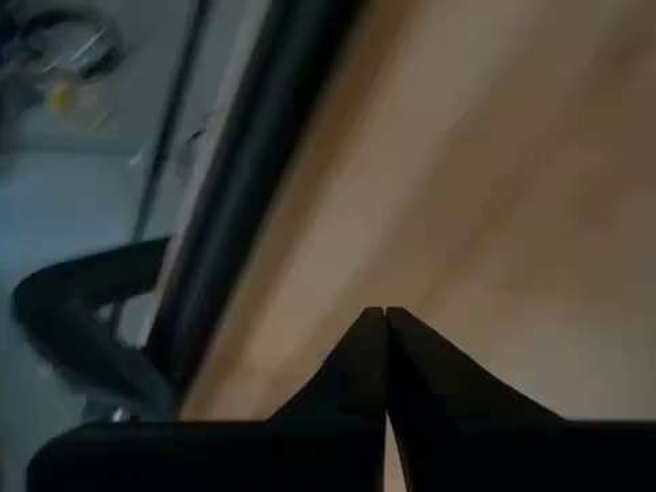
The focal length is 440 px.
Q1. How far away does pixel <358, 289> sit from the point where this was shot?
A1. Approximately 145 mm.

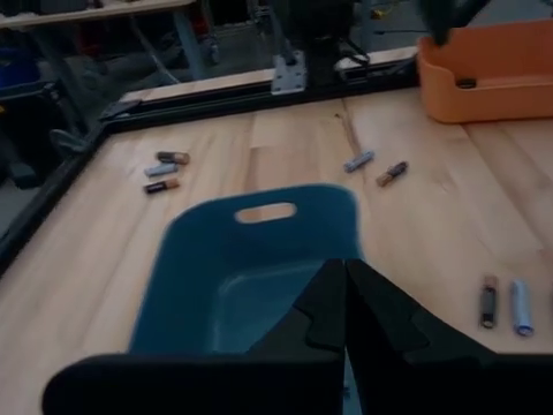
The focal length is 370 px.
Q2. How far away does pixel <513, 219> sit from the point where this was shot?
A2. Approximately 322 mm.

